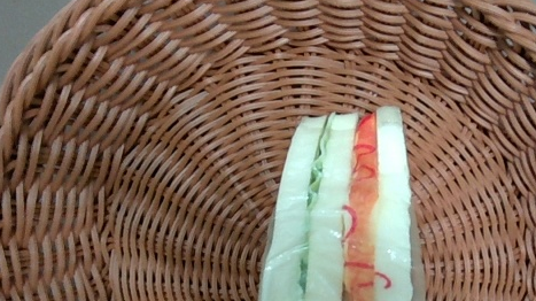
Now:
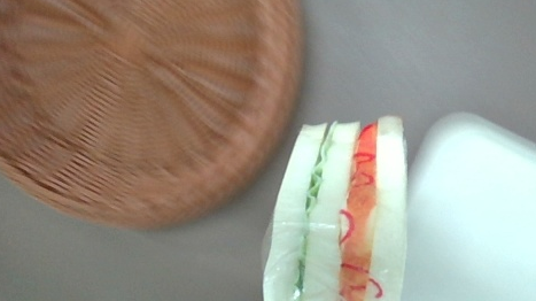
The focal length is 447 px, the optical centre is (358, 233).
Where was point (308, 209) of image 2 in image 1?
moved
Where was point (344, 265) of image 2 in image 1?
moved
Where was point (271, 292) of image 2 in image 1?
moved
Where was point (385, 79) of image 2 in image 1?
out of view
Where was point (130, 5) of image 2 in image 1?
hidden
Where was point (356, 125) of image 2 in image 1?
moved
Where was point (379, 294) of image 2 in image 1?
moved
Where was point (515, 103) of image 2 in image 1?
out of view
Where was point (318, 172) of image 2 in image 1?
moved
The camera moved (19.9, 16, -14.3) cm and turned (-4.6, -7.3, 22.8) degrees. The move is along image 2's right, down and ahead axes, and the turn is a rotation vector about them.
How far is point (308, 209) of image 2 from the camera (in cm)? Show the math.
In image 1: it moved, so can't triangulate
Depth by eye ≈ 15.2 cm
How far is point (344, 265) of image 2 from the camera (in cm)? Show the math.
In image 1: it moved, so can't triangulate
Depth by eye ≈ 14.3 cm
